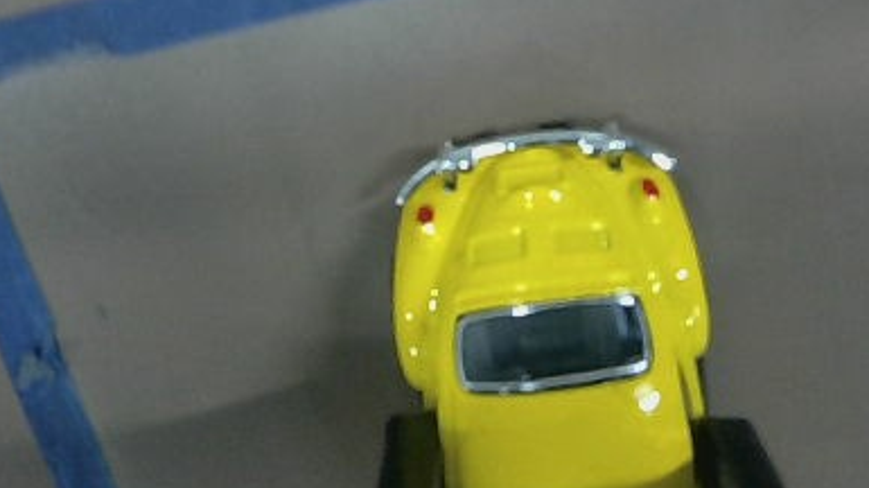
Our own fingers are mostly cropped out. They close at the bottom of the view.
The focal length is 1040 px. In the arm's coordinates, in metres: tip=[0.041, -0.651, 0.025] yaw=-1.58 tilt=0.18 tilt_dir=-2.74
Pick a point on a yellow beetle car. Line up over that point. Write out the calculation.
Yellow beetle car: at (554, 324)
Going straight down, the gripper lands at: (567, 478)
Gap right in the image ~ -0.003 m
Gap up in the image ~ 0.028 m
Image right, in the arm's axes = (cos(yaw), sin(yaw)) = (cos(-1.58), sin(-1.58)) = (-0.009, -1.000)
Image up, in the arm's axes = (-sin(yaw), cos(yaw)) = (1.000, -0.009)
Move = gap right * image right + gap up * image up = -0.003 * (-0.009, -1.000) + 0.028 * (1.000, -0.009) = (0.028, 0.003) m
Goal = tip + move = (0.041, -0.651) + (0.028, 0.003) = (0.069, -0.648) m
Distance to move = sqrt(0.028**2 + 0.003**2) = 0.028 m
Lined up before the move (within 0.02 m)? 0.028 >= 0.02, so no
